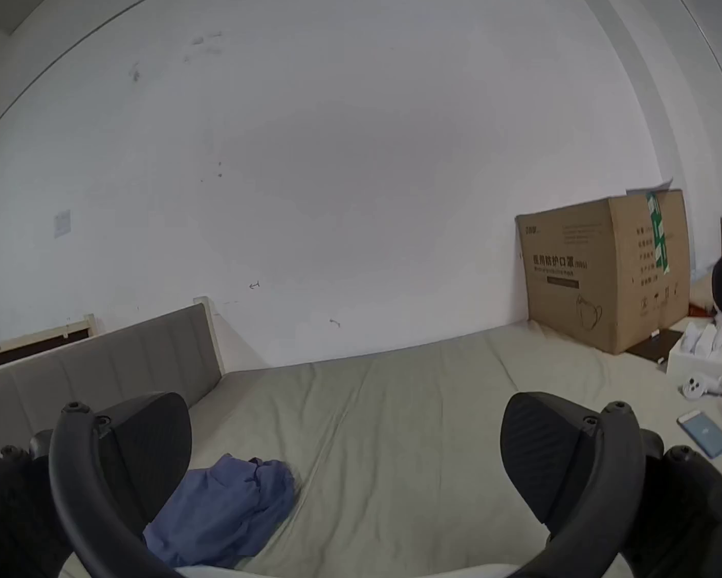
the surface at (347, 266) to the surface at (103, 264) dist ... 140.1 centimetres
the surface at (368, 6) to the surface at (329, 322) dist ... 169.9 centimetres
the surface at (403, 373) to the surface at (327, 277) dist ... 52.2 centimetres
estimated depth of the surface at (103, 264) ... 122.0 centimetres
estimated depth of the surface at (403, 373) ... 100.3 centimetres
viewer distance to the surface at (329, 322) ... 127.6 centimetres
